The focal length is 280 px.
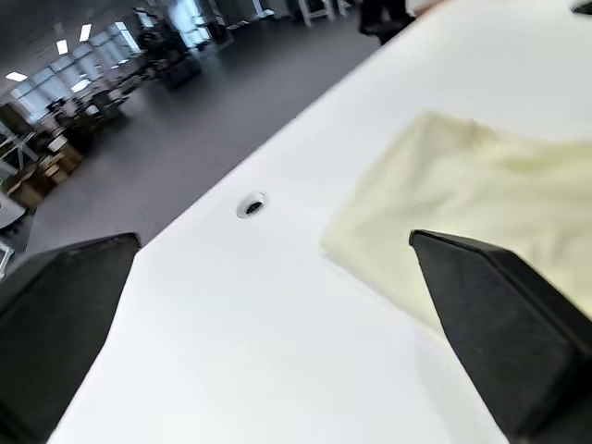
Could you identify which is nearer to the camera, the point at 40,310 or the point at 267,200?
the point at 40,310

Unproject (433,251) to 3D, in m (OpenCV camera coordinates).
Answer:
(0.041, 0.005, 0.084)

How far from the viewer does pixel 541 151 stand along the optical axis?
0.273 metres

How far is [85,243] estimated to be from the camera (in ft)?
0.240

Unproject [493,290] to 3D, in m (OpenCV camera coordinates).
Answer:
(0.042, 0.012, 0.060)

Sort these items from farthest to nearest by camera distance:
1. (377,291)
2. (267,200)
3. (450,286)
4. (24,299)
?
(267,200) > (377,291) > (450,286) > (24,299)

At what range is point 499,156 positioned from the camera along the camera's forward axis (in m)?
0.292

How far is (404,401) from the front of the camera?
7.77 inches

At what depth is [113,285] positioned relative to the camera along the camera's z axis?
82mm

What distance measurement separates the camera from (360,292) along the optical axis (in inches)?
10.60

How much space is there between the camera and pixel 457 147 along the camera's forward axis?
0.328 metres

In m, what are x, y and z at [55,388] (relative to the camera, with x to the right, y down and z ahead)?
(-0.052, 0.033, 0.060)

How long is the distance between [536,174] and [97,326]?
1.121 ft

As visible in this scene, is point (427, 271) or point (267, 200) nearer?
point (427, 271)

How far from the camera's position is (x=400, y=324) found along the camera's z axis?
23.3cm

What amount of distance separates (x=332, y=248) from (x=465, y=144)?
0.195m

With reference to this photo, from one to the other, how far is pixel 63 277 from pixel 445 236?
0.325 ft

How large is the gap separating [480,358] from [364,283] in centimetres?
21.1

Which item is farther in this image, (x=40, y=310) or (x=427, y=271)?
(x=427, y=271)

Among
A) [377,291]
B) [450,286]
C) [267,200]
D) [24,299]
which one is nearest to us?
[24,299]

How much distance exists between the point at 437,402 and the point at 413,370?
0.024 meters

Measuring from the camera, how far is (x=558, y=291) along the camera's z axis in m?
0.054
